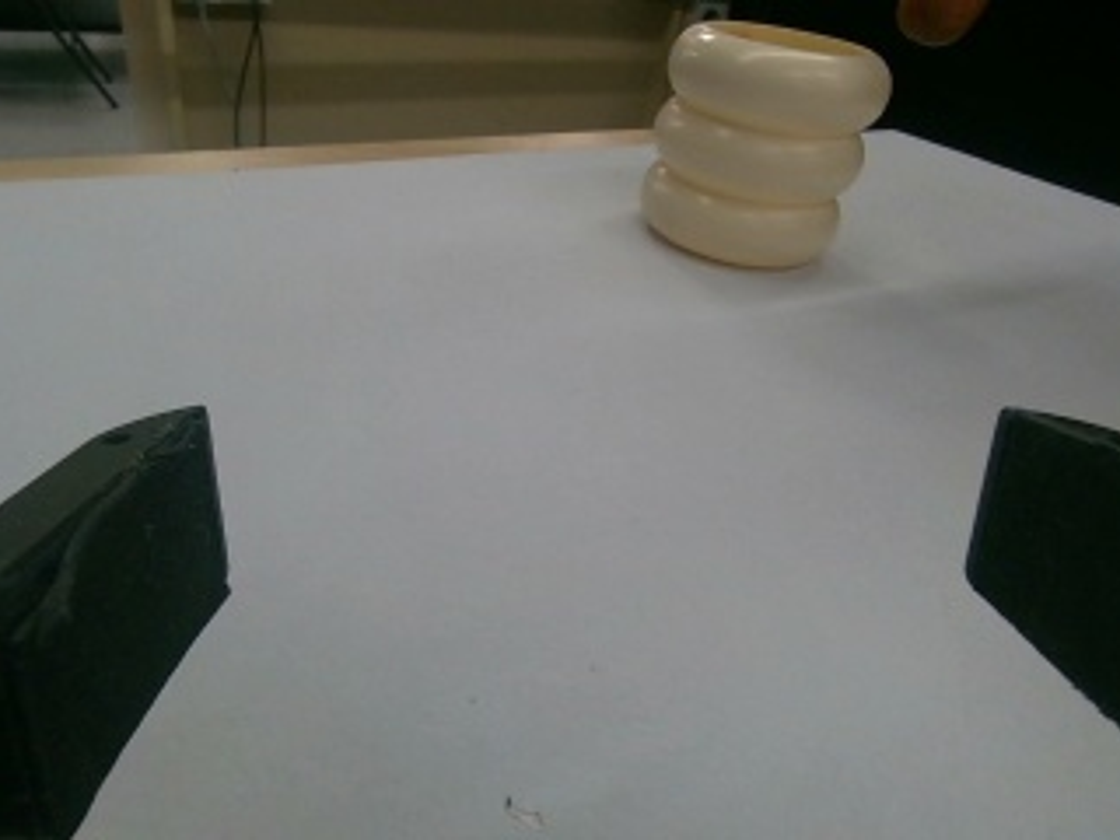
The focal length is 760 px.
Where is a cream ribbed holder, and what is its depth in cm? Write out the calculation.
Position in the image: (768, 113)
Edges: (655, 122), (860, 168)
Apparent span = sqrt((860 - 655)^2 + (168 - 122)^2) = 210 px
Actual span: about 9.9 cm
Depth = focal length * actual span / apparent span = 760 * 9.9 / 210 = 35.8 cm
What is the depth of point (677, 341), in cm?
30.5
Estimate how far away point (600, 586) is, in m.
0.192
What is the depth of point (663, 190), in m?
0.381
